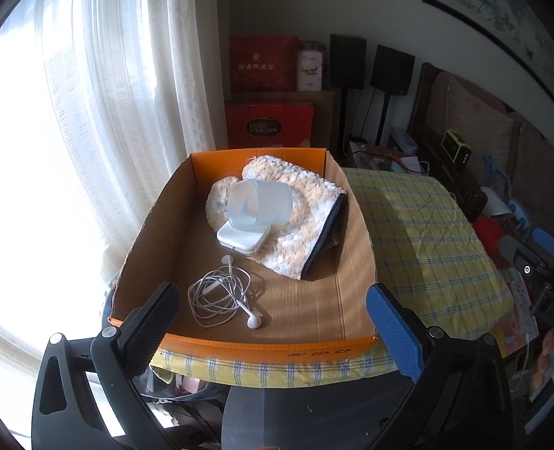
Q: Compute the norm of the vector from the frosted plastic cup at [256, 204] to the white case at [241, 237].
A) 4.5 cm B) 3.2 cm
A: A
Q: Estimate depth: the white case at [241, 237].
A) 16.3 cm B) 28.0 cm
A: B
Q: For my depth test, please say which of the fluffy cream knitted pouch at [303, 219] and the orange cardboard box at [259, 345] is the farther object.
A) the orange cardboard box B) the fluffy cream knitted pouch
A: B
Q: Determine whether the frosted plastic cup at [256, 204] is positioned farther from the camera than the yellow checked cloth at [425, 241].
A) No B) Yes
A: A
Q: Report the depth value at the spot at pixel [290, 308].
A) 25.8 cm B) 16.7 cm
A: A
Q: I want to know how far the spot at pixel [214, 376] is from the camera.
A) 41.3 cm B) 19.9 cm
A: B
